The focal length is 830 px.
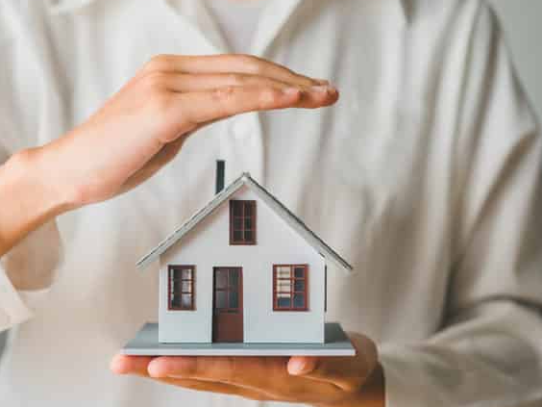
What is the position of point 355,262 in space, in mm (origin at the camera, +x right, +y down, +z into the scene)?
(73, 51, 727)

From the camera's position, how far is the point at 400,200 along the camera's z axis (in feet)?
2.47

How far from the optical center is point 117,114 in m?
0.52

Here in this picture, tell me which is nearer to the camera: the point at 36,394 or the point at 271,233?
the point at 271,233

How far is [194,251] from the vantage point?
54 cm

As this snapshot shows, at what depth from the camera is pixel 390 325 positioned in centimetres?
76

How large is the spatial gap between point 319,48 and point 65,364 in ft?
1.18

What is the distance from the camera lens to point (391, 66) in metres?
0.78

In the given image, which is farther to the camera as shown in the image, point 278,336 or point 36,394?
point 36,394

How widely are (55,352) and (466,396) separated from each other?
1.15ft

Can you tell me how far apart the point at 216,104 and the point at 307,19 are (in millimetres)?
294

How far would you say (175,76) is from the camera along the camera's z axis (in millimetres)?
514

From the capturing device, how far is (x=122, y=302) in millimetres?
701

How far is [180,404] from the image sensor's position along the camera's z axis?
0.72 metres

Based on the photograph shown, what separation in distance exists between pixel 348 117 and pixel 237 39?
121mm

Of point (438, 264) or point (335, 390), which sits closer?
point (335, 390)

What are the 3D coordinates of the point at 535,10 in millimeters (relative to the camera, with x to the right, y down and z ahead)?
(319, -233, 1020)

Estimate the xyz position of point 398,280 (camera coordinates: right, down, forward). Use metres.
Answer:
(0.12, 0.07, 0.76)

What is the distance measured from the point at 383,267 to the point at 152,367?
1.09 feet

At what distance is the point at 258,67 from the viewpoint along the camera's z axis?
51cm

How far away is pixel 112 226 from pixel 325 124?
21 cm
